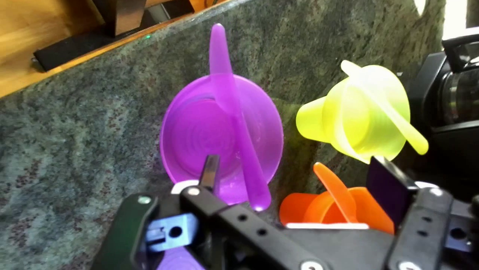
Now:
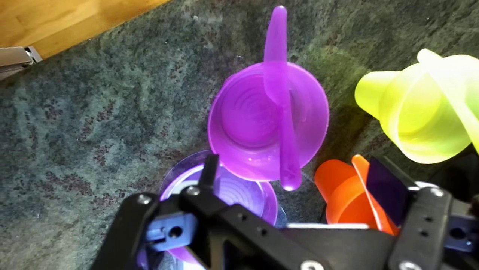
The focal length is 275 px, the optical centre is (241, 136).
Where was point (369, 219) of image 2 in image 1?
hidden
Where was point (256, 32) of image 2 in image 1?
[195, 75]
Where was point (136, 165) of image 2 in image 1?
[69, 237]
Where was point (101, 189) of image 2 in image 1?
out of view
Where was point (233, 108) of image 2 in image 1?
[184, 136]
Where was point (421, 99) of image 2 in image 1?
[354, 114]
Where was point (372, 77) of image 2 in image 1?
[307, 106]
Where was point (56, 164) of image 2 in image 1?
out of view
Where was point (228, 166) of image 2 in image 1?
hidden
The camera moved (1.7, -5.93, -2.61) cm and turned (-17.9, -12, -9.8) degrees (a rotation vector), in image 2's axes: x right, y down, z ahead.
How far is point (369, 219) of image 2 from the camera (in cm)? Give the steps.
In image 1: hidden, so can't triangulate
Depth by eye ≈ 31.5 cm
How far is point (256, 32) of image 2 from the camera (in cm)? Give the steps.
In image 1: (195, 75)
Lens distortion: small
Without the rotation = (195, 75) rotated by (17.9, 12, 9.8) degrees = (271, -27)
Parallax in y = -27 - 32 = -59 px
Pixels from centre = -27 - 136 = -163 px
Depth = (focal length × move down - pixels from centre × move ahead) / parallax = (275 × (-5.93) - (-163) × (-2.61)) / (-59) = (-1630.75 - 425.43) / (-59) = -2056.18 / (-59) = 34.9 cm
